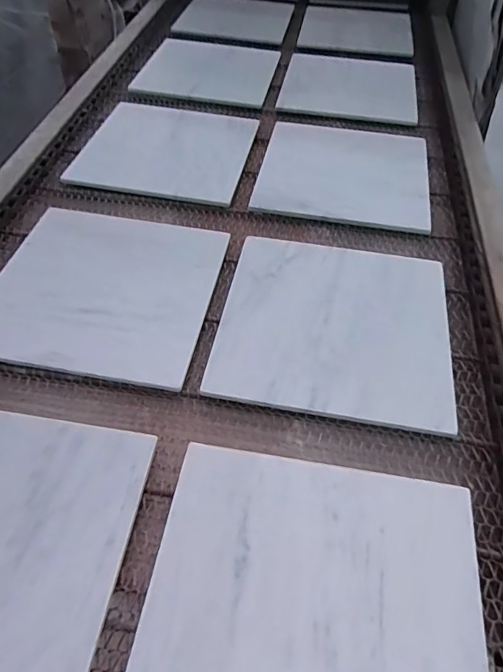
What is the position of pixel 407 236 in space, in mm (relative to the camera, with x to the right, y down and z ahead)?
(254, -161, 823)

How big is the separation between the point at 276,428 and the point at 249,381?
0.067 meters

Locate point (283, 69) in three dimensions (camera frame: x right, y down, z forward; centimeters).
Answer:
(7.4, -62.4, 119.0)

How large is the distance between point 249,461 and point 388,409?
0.180 m

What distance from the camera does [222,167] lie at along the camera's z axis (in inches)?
36.00

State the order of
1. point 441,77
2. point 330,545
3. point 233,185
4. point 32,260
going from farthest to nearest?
point 441,77 > point 233,185 > point 32,260 > point 330,545

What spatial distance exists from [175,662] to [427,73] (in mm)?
1302

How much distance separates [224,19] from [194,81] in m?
0.412

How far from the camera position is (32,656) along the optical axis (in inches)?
17.04

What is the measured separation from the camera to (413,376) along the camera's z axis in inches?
24.40

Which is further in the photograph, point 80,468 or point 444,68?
point 444,68

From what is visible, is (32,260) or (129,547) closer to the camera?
(129,547)

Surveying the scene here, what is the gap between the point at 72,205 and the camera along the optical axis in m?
0.851

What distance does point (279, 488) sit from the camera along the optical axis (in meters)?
0.524

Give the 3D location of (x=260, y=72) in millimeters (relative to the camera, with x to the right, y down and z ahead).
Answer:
(22, -607, 1170)

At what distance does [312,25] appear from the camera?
137.6cm

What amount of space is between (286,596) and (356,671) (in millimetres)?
80

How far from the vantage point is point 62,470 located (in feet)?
1.755

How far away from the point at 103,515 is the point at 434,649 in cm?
32.8

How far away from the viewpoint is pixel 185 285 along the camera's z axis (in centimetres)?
71.4

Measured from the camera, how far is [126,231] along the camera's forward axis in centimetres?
77.7

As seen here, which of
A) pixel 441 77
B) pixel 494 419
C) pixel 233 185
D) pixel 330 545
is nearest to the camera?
pixel 330 545
